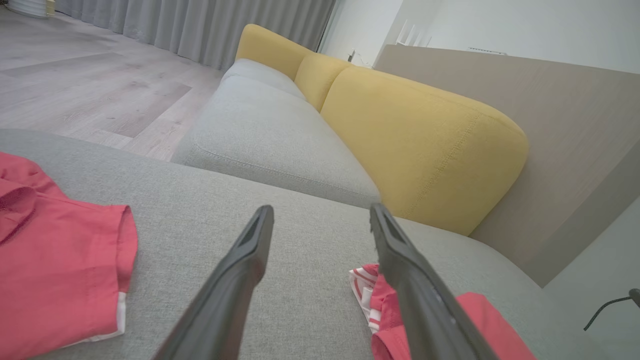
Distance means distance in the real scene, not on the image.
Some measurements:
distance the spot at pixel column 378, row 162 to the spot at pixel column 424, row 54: 85.8 centimeters
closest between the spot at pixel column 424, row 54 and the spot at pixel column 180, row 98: the spot at pixel column 424, row 54
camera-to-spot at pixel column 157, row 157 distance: 99.8 centimeters
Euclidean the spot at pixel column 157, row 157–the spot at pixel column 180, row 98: 95.5 centimeters
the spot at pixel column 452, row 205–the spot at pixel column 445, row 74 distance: 75.6 centimeters
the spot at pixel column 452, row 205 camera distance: 70.3 centimeters
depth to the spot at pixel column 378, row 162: 87.2 centimeters
